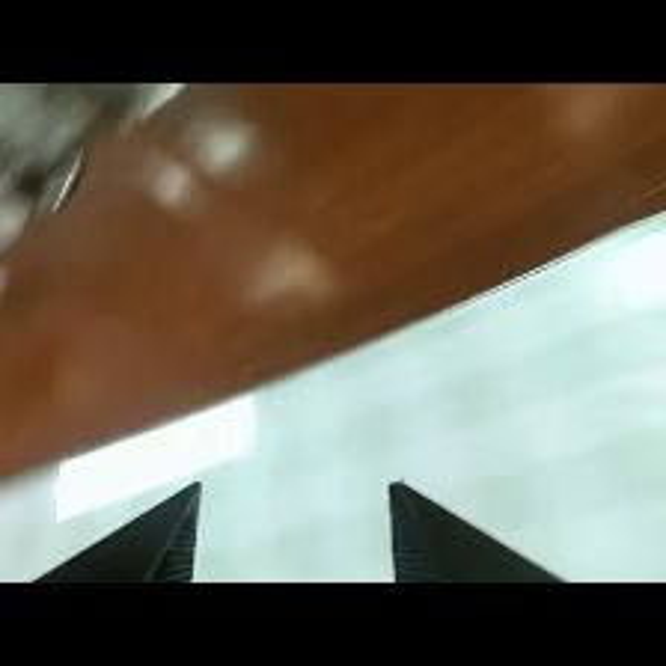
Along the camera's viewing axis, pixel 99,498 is 0.614 metres out.
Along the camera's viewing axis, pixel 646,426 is 0.394 metres out.
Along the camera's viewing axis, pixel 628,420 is 0.401 metres out.
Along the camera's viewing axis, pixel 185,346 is 0.632 metres out.
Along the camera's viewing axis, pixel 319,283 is 0.565 metres out.
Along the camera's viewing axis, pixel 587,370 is 0.427 metres out.
